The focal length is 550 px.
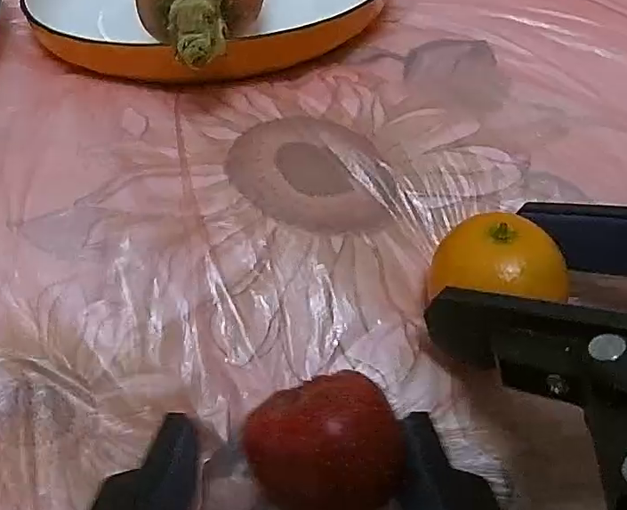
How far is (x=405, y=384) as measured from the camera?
0.126m

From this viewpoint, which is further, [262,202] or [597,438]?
[262,202]

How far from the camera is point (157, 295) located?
13.0cm

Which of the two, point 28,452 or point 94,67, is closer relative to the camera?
point 28,452

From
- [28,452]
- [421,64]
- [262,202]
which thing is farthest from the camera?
[421,64]

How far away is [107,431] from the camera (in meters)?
0.110

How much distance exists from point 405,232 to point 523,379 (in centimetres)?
6.2

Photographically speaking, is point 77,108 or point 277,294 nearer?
point 277,294

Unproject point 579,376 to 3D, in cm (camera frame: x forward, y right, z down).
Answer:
(8.7, 4.7, 2.1)

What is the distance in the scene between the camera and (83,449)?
0.350 ft

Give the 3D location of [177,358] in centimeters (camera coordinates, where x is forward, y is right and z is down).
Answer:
(12.2, -3.1, 2.4)

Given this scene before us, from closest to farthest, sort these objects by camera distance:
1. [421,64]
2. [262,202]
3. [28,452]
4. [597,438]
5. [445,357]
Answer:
[597,438] → [28,452] → [445,357] → [262,202] → [421,64]

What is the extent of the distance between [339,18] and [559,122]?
0.090 metres

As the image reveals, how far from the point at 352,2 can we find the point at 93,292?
157 millimetres

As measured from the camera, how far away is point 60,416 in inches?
4.33

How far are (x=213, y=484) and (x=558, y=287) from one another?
3.56 inches

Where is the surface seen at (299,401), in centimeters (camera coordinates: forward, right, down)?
(10.3, -0.3, 2.8)

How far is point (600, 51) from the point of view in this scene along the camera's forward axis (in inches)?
8.68

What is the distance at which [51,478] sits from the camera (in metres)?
0.102

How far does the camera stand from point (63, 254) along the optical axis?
0.135m

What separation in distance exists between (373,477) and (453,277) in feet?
0.164

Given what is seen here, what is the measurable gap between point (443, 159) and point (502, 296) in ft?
0.234

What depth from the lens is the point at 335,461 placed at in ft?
0.316
